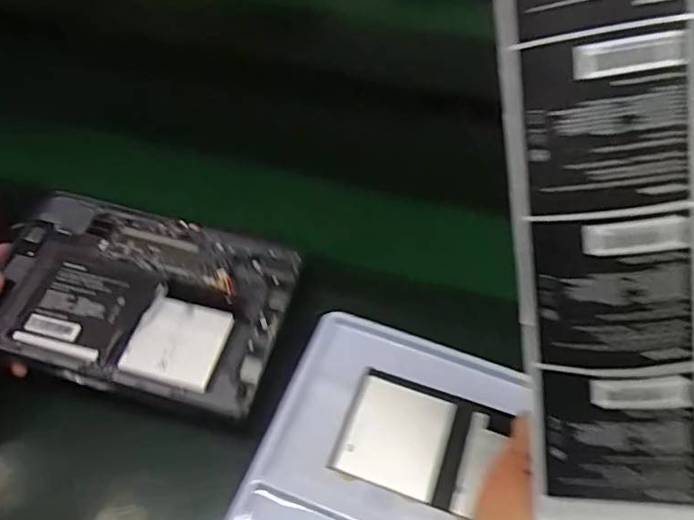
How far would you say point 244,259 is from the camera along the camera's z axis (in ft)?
1.755

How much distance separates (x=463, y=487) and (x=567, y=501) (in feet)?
0.372

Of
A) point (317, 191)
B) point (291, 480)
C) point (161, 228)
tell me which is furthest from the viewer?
point (317, 191)

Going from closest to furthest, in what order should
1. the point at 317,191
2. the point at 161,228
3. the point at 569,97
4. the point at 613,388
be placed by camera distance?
the point at 569,97, the point at 613,388, the point at 161,228, the point at 317,191

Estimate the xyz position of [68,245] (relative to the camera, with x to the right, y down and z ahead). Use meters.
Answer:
(-0.258, -0.014, 0.526)

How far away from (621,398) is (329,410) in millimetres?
239

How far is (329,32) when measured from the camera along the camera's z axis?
1.074m

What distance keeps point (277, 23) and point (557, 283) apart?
93.0 centimetres

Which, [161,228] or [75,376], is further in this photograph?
[161,228]

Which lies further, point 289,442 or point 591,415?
point 289,442

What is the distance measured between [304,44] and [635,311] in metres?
0.974

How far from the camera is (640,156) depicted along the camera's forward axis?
0.264m

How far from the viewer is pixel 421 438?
449 mm

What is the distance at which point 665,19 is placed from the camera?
0.252 metres

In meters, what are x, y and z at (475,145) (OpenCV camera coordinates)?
(0.188, -0.168, 0.840)

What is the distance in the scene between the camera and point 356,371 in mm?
485

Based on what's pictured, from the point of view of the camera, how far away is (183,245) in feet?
1.754

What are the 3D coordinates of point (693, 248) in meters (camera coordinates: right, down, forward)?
(0.164, -0.005, 0.270)

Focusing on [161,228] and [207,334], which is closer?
[207,334]

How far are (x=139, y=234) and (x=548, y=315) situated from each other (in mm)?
390

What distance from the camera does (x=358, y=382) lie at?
1.576 ft

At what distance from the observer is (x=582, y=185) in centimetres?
27.2

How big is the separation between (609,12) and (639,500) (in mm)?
252
